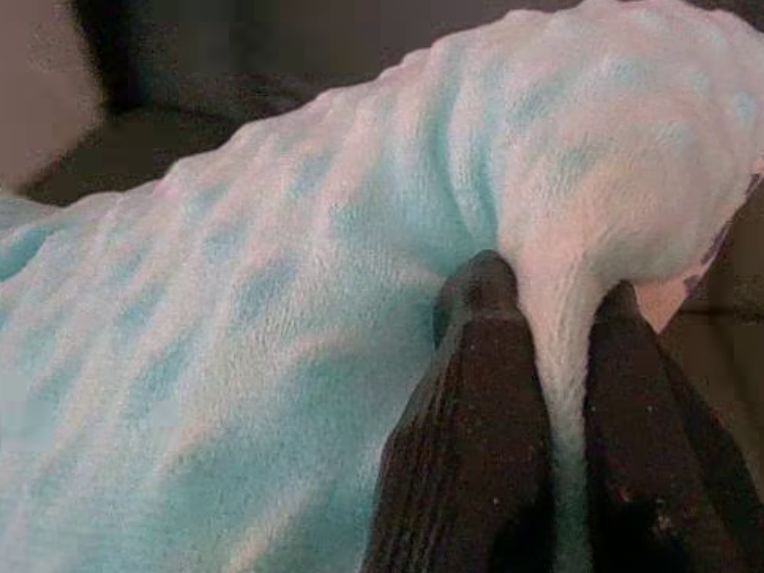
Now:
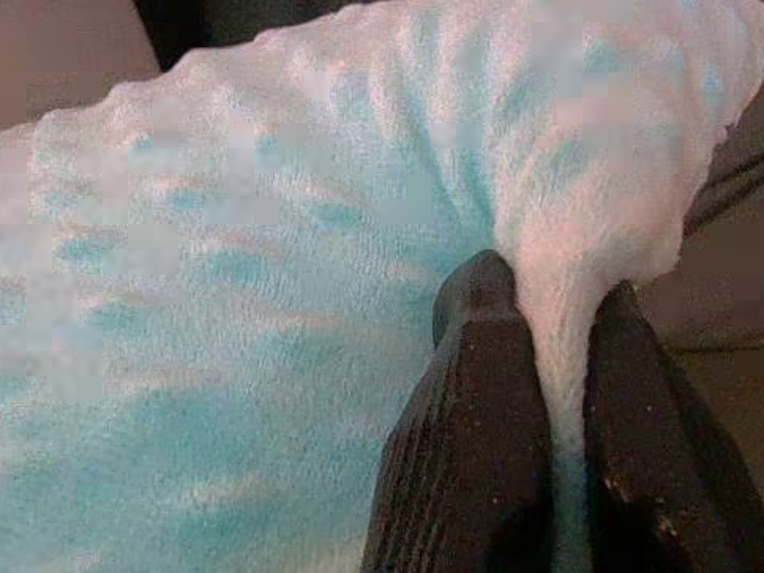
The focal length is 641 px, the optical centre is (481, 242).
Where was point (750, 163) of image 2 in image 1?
hidden
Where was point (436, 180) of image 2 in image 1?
moved
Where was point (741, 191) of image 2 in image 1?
hidden
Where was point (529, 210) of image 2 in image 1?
moved
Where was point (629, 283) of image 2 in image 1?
on the gripper
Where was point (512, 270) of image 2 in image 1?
on the gripper
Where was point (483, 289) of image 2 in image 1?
on the gripper
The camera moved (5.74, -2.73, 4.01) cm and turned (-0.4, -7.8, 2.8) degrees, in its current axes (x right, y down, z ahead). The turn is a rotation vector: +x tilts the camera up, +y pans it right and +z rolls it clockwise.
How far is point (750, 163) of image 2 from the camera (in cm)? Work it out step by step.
Same point in image 1: hidden, so can't triangulate
Depth by eye ≈ 57.9 cm
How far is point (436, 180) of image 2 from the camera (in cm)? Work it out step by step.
Same point in image 1: it moved, so can't triangulate
Depth by eye ≈ 11.4 cm
